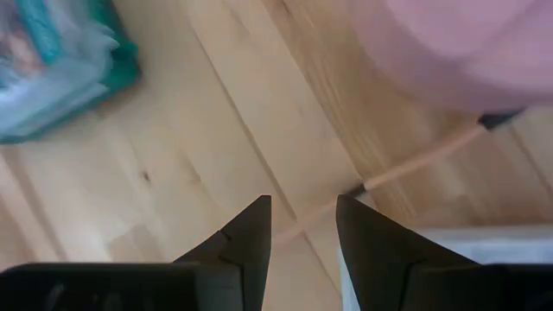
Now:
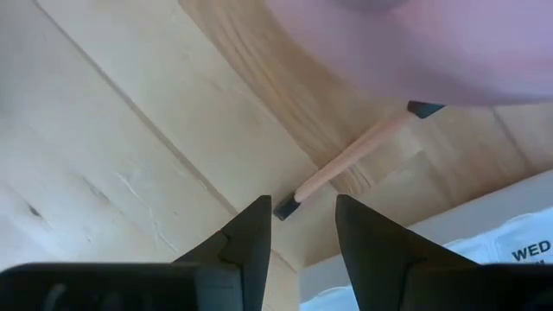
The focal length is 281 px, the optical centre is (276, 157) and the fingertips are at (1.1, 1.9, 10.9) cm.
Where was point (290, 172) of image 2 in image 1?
[337, 176]
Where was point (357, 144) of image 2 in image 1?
[400, 167]
